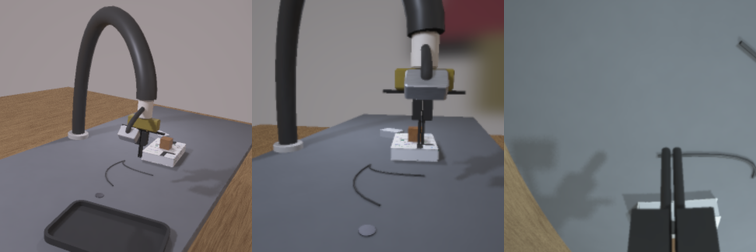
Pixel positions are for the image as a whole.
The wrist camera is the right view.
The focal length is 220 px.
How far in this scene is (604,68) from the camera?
20.7 cm

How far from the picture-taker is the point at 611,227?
40.4cm

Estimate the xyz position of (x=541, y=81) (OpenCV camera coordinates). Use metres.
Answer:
(-0.096, -0.047, 0.223)

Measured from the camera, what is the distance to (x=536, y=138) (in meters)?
0.27

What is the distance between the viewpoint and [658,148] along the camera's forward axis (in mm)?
261

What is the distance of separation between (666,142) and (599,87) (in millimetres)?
99

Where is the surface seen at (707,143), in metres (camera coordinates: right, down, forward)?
(0.091, 0.021, 0.250)

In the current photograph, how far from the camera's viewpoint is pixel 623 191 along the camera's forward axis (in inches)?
12.71

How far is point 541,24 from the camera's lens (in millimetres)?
185

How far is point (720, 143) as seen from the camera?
0.812 ft

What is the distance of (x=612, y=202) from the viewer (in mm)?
344

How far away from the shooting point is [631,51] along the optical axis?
194 mm

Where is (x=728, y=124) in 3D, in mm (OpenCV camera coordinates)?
(109, -2, 229)
